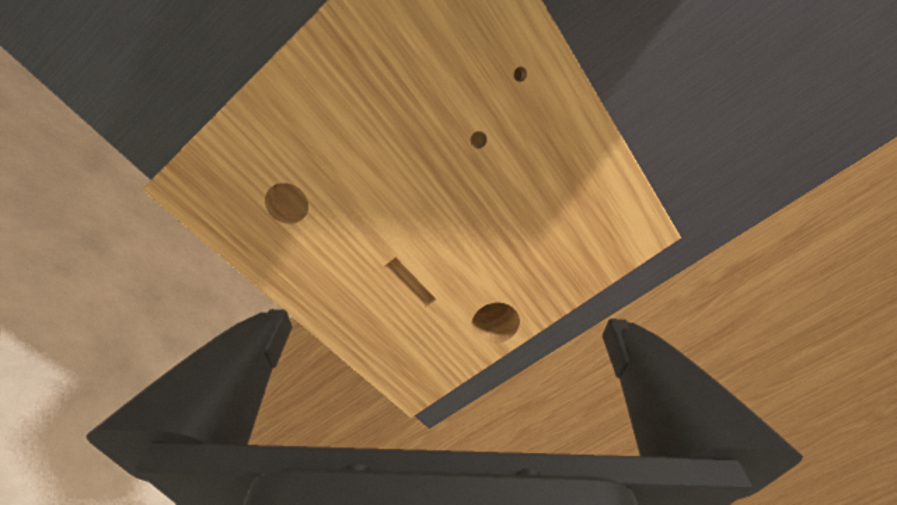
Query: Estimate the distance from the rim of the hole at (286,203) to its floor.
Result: 1.0 cm
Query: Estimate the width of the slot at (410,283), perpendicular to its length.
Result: 0.6 cm
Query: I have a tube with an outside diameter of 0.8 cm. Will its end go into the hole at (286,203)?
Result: yes
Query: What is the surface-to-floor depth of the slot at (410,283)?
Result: 0.6 cm
